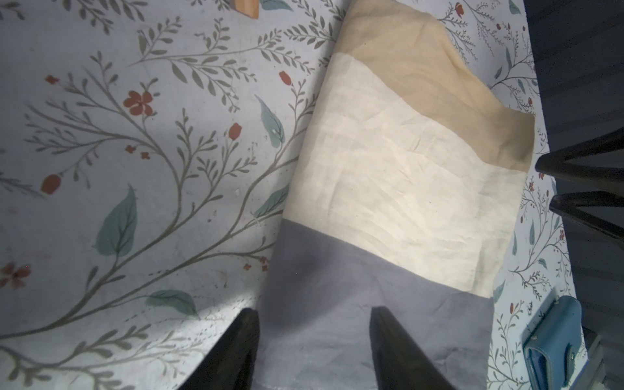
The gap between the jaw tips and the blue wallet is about 329 mm.
